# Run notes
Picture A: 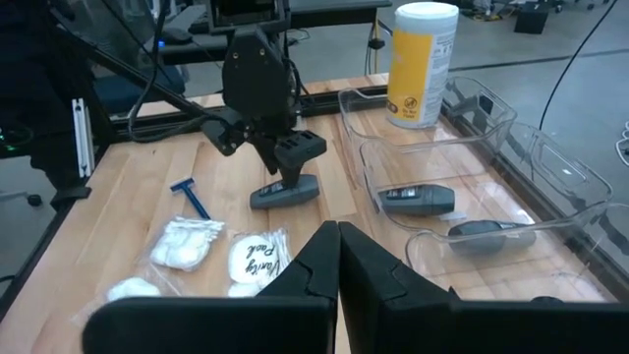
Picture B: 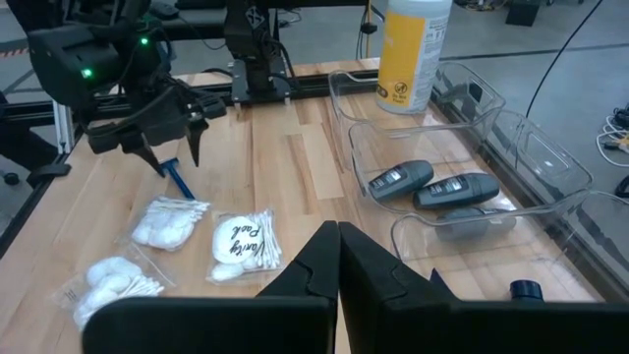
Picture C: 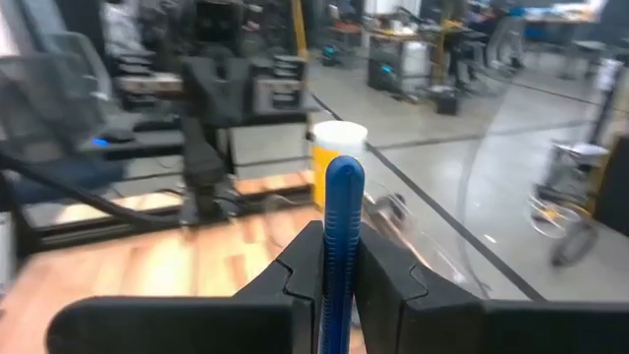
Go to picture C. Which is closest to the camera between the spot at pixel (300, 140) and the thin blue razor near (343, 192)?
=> the thin blue razor near (343, 192)
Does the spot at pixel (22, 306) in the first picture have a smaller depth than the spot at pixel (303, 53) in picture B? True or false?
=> true
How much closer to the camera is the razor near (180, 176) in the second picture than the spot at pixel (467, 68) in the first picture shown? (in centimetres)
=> 241.6 cm
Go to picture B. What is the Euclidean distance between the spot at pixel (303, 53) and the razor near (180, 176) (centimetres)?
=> ~258.5 cm
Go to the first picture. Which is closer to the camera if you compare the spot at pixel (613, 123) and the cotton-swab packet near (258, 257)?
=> the cotton-swab packet near (258, 257)
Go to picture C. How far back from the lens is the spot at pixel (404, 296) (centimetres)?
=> ~6.0 cm
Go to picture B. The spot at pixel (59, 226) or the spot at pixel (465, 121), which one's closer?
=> the spot at pixel (59, 226)
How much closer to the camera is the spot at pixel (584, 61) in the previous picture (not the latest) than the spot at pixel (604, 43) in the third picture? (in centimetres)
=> 101.5 cm
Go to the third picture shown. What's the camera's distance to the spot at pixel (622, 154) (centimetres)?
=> ~182.9 cm
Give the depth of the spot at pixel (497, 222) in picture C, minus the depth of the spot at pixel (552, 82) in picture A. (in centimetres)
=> -48.3 cm
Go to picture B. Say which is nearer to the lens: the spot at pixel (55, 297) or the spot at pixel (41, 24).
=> the spot at pixel (55, 297)
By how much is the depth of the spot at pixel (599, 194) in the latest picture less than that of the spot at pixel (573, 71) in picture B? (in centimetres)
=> 72.0 cm
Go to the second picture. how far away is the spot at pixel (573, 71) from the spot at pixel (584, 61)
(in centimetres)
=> ~26.5 cm
